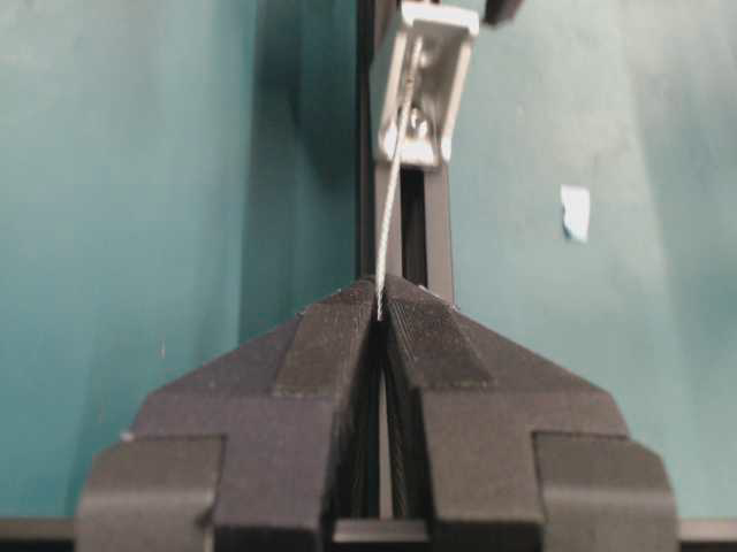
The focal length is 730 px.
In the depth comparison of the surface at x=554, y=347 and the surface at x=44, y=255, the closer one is the surface at x=554, y=347.
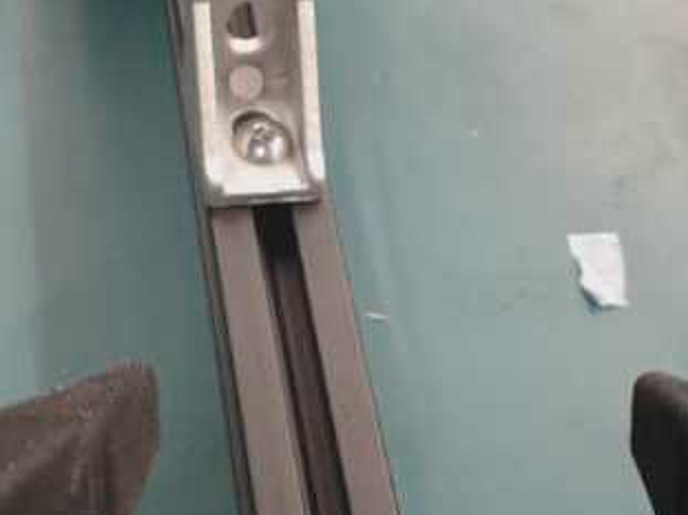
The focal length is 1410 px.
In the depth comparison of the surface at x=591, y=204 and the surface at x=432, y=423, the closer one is the surface at x=432, y=423.
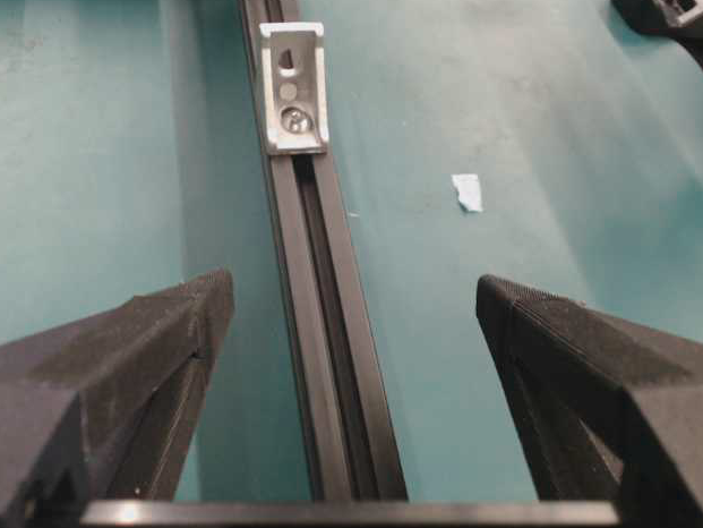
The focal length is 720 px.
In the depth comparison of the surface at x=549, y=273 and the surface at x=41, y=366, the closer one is the surface at x=41, y=366.
